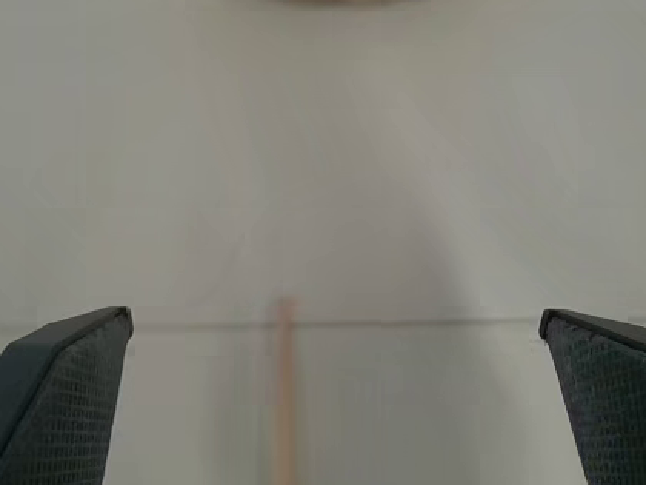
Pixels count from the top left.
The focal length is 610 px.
depth from camera for the point at x=439, y=319
A. 22.9 centimetres
B. 11.9 centimetres
A. 22.9 centimetres
Let me know the depth of the point at x=462, y=293.
A. 11.3 centimetres
B. 5.3 centimetres
C. 23.7 centimetres
D. 49.8 centimetres
C. 23.7 centimetres
How far back from the lens is the point at x=416, y=5?
A. 34.4 centimetres
B. 61.1 centimetres
A. 34.4 centimetres
depth of the point at x=69, y=445
A. 7.2 centimetres
B. 3.4 centimetres
A. 7.2 centimetres
